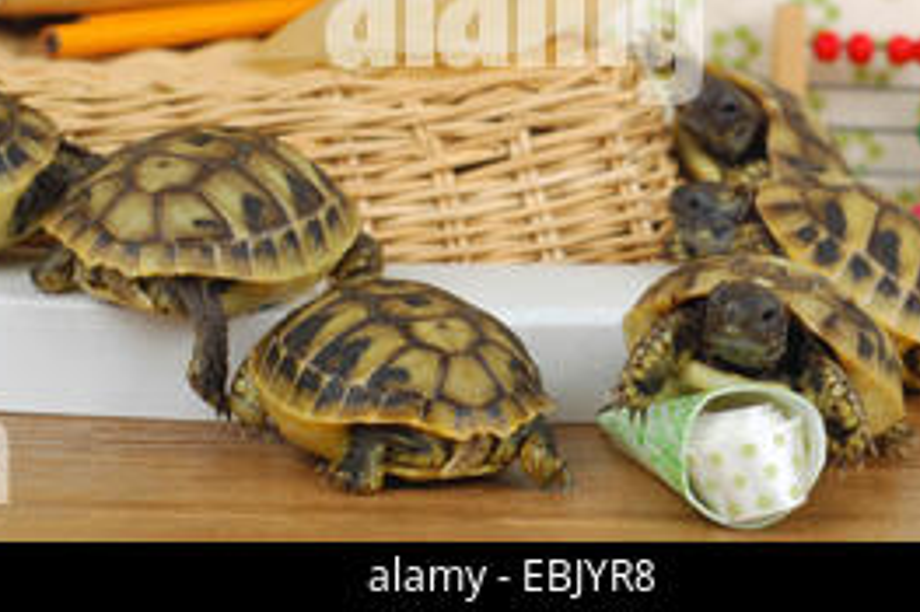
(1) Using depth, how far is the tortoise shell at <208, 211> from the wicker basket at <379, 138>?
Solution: 0.061 m
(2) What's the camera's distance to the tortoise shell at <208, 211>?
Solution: 0.363 m
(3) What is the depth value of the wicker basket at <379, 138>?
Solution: 0.419 m
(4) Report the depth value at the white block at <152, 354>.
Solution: 0.370 m
